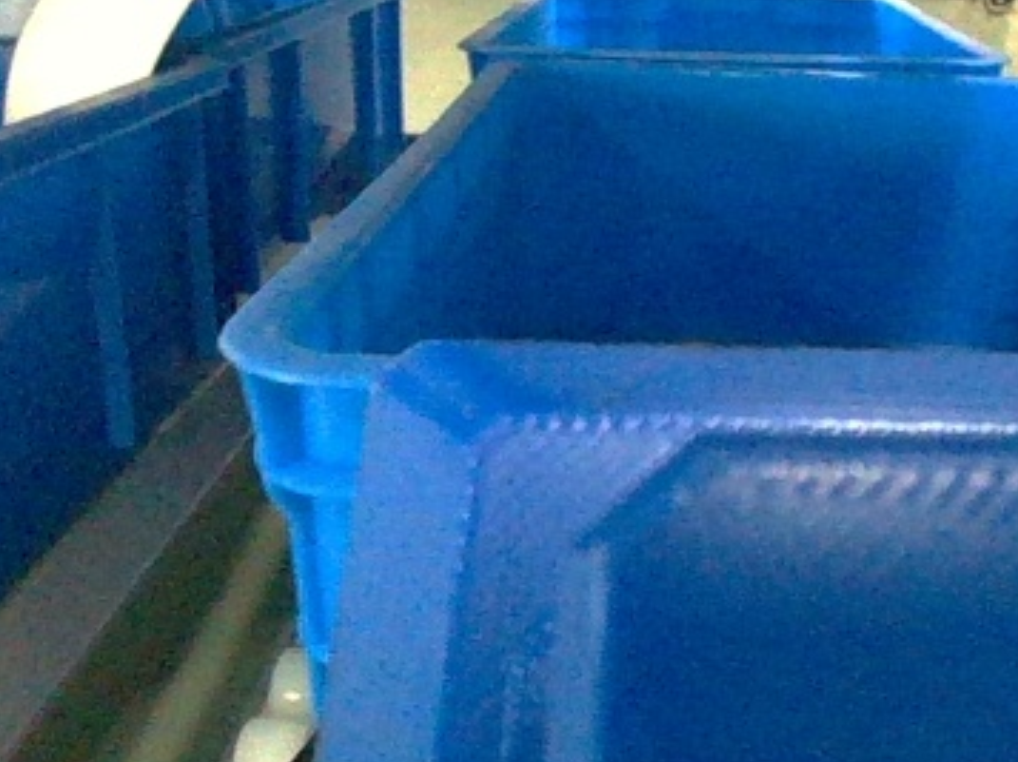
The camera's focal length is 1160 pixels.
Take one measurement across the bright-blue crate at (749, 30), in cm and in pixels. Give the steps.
Physical size: about 32.9 cm
Opposite edges: (477, 32), (953, 30)
Apparent size = sqrt((953 - 477)^2 + (32 - 30)^2) = 476 px
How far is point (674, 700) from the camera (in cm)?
7.7
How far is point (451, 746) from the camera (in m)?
0.08
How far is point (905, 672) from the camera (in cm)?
7.9
